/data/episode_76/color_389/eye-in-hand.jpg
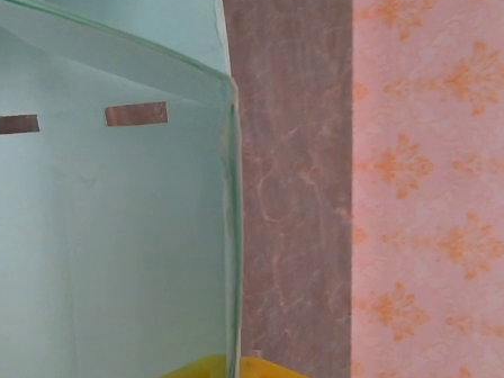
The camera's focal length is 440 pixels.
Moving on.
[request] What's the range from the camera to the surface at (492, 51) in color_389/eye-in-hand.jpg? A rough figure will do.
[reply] about 37 cm
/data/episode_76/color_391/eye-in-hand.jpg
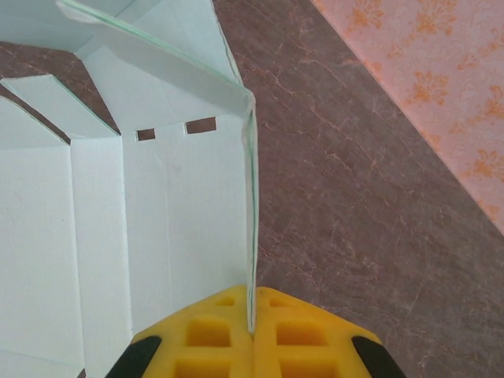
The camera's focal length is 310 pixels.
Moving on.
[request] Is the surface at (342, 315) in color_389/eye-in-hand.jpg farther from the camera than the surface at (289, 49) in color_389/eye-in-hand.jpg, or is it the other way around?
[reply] the surface at (342, 315) in color_389/eye-in-hand.jpg
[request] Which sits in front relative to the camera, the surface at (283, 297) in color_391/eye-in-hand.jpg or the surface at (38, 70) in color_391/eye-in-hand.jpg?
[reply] the surface at (283, 297) in color_391/eye-in-hand.jpg
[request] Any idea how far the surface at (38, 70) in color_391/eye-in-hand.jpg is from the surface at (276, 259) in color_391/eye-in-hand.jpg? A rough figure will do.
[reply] about 31 cm
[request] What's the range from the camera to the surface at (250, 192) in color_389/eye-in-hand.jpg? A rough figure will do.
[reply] about 29 cm
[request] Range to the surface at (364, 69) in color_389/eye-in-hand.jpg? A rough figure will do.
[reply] about 43 cm
